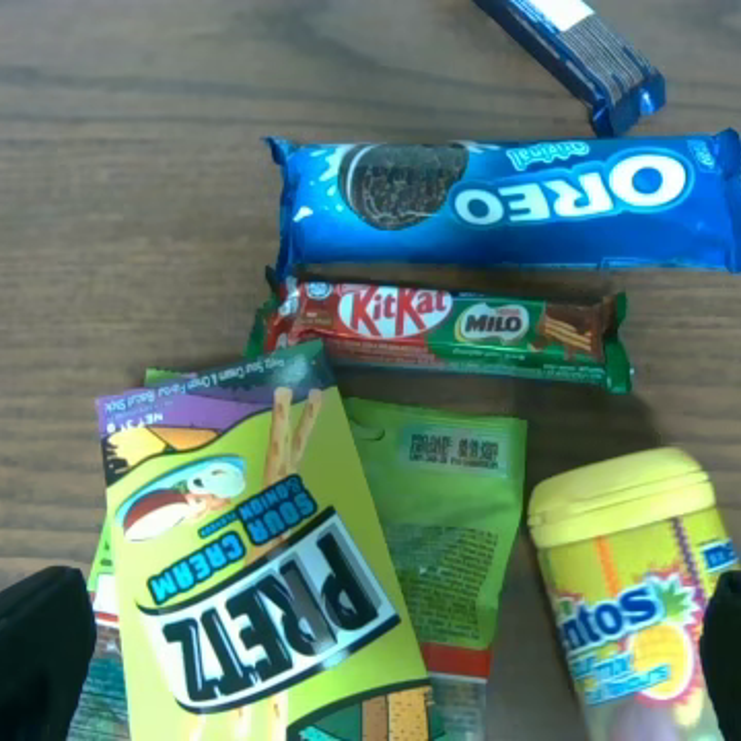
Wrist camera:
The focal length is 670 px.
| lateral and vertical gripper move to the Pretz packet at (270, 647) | Left by 0.03 m; down by 0.08 m |
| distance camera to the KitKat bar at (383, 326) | 0.24 m |
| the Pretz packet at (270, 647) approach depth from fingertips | 0.06 m |
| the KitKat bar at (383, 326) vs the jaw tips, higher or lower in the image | Higher |
